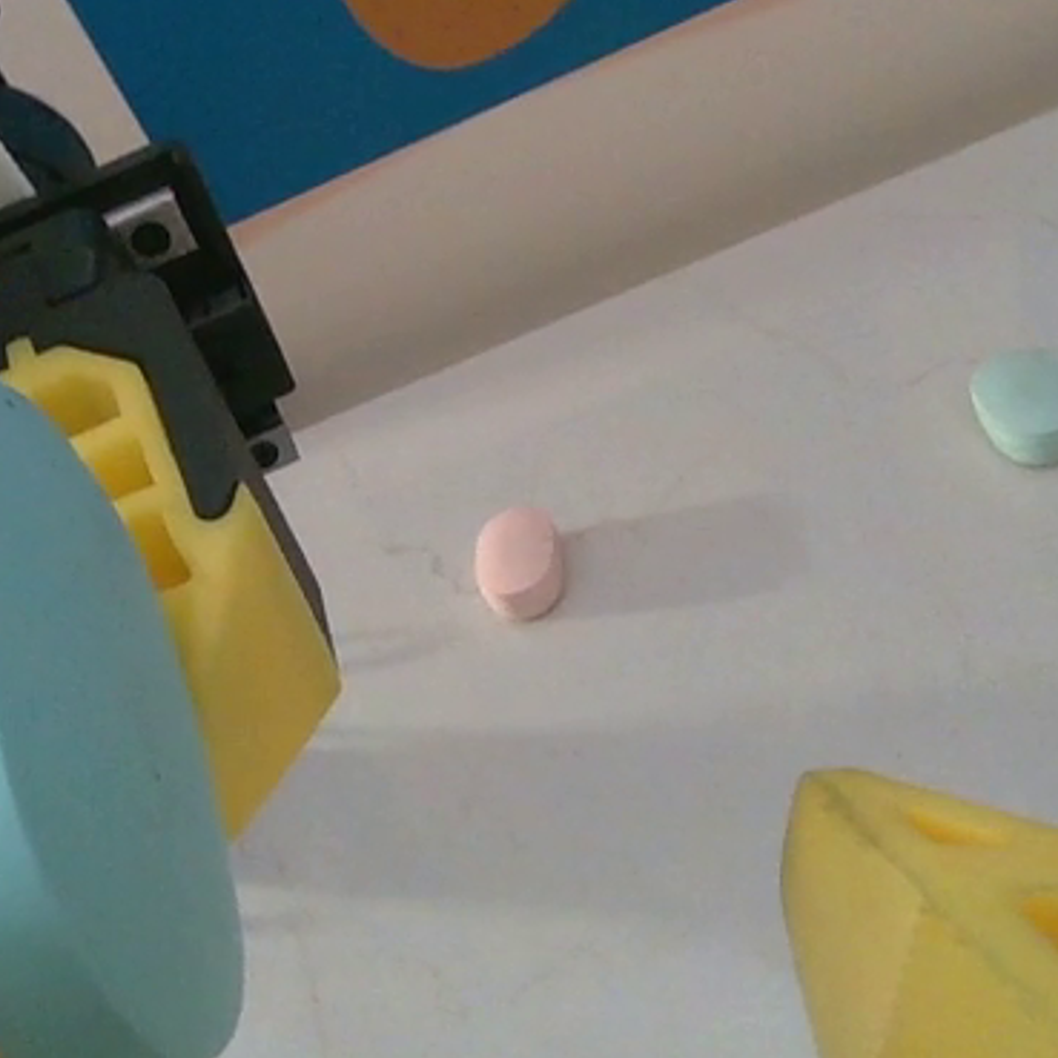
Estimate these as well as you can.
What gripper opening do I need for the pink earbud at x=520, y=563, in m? Looks like 0.044 meters.
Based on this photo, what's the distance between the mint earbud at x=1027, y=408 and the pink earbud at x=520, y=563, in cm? That's roughly 23.8 centimeters.
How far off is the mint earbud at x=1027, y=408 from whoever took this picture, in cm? I'd say 49.3 centimeters.
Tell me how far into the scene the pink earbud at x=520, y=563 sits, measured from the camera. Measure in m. Approximately 0.545 meters.
